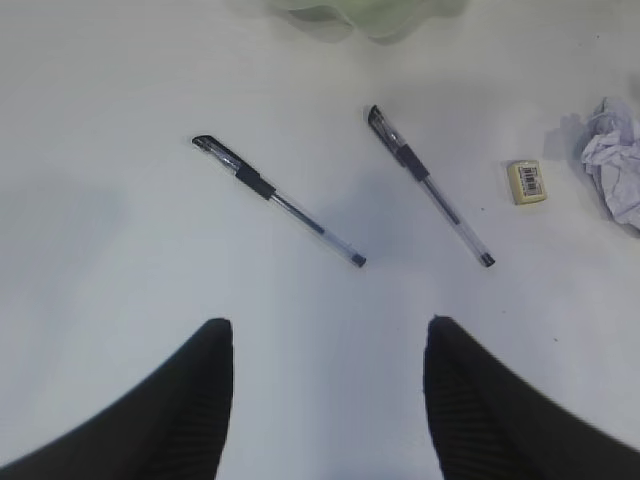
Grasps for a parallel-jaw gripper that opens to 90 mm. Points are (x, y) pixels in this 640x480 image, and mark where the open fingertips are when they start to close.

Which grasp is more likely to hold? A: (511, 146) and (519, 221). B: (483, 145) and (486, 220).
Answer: A

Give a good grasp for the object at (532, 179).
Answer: [[498, 185], [547, 181]]

